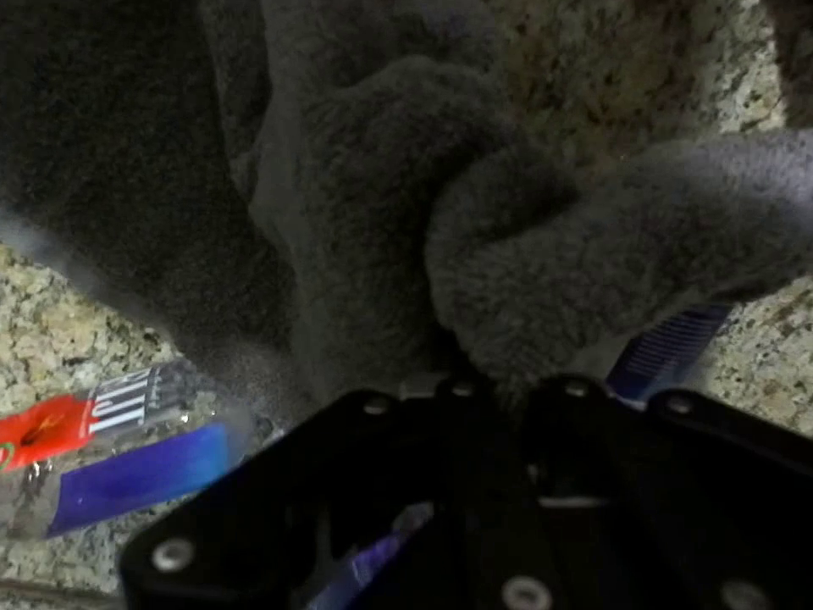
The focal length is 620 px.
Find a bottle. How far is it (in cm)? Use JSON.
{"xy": [156, 463], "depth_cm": 35.0}
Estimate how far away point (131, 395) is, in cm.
32.4
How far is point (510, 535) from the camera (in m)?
0.078
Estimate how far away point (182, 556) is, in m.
0.083
